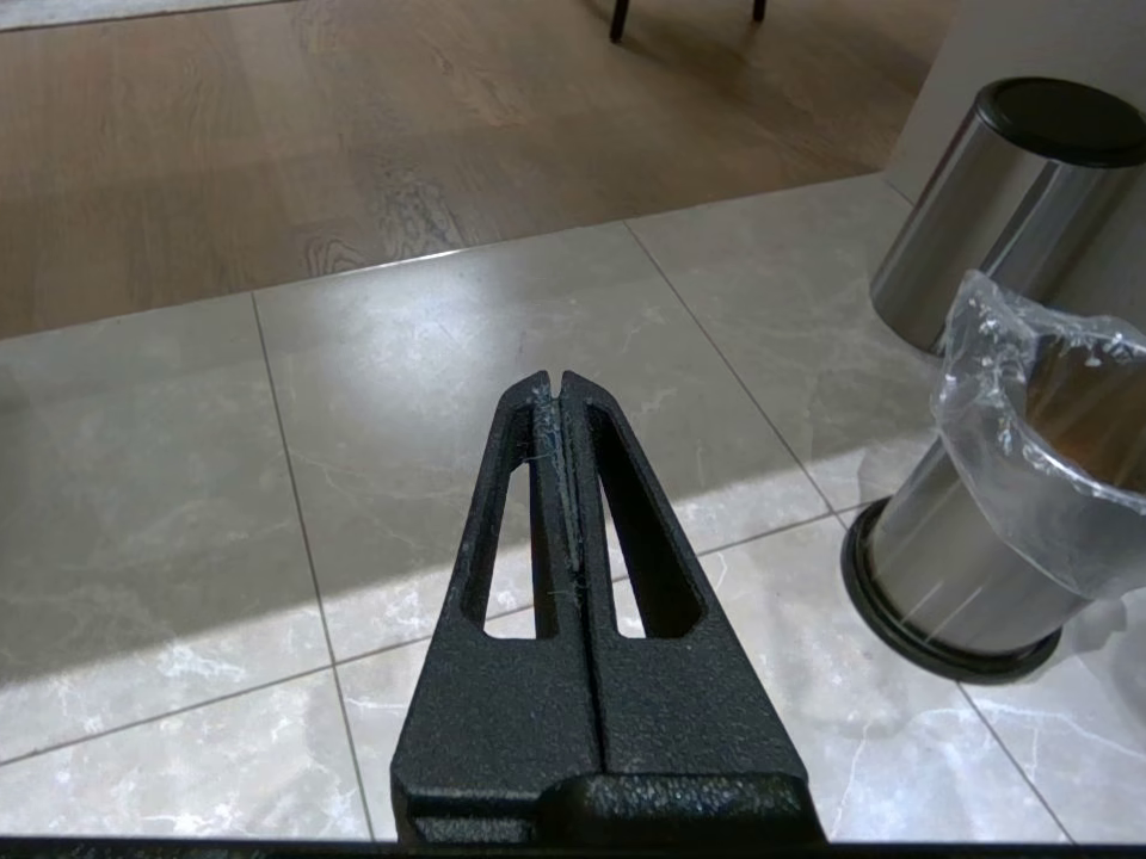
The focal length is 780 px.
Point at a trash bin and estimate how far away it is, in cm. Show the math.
Location: (1053, 141)
Edges: (939, 165), (1071, 262)
Apparent size = √((1071 - 939)² + (262 - 165)²) = 164 px
True size ≈ 20.5 cm
Distance from the camera = focal length · true size / apparent size = 780 · 20.5 / 164 = 97.5 cm
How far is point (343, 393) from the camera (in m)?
1.041
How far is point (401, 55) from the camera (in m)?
1.718
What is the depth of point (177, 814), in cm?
70.6
